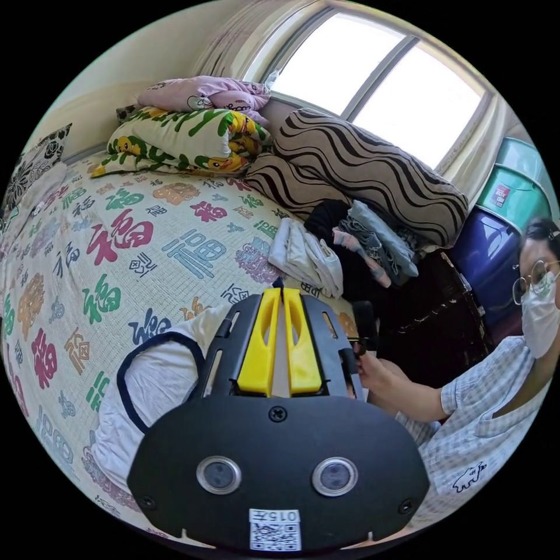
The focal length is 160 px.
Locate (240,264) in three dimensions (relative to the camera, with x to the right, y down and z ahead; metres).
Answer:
(-0.137, -0.068, 0.504)

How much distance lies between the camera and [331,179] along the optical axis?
0.753 metres

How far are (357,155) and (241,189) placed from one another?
65.5 centimetres

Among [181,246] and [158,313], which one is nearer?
[158,313]

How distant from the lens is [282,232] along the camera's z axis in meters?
0.653

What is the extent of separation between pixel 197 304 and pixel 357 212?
586mm

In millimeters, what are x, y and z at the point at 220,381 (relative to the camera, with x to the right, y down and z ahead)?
(-27, 41, 60)

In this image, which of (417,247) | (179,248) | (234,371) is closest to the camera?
(234,371)

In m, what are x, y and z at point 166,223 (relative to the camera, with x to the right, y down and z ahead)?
(-0.410, -0.221, 0.463)

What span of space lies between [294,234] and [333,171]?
1.513ft

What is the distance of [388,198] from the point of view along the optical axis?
26.35 inches

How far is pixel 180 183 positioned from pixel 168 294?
0.648 m

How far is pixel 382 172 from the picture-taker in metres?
0.614

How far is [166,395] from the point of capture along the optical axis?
9.16 inches

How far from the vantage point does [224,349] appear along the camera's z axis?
75 mm

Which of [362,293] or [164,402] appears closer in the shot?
[164,402]

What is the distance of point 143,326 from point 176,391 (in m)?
0.160

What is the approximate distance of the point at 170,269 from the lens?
0.386m

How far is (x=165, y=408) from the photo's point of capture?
21.6cm

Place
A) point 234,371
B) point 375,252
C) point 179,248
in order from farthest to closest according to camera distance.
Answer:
point 375,252 → point 179,248 → point 234,371

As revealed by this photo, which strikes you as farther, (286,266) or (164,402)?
(286,266)

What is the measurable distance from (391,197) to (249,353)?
37.52 inches

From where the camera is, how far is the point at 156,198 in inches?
19.82
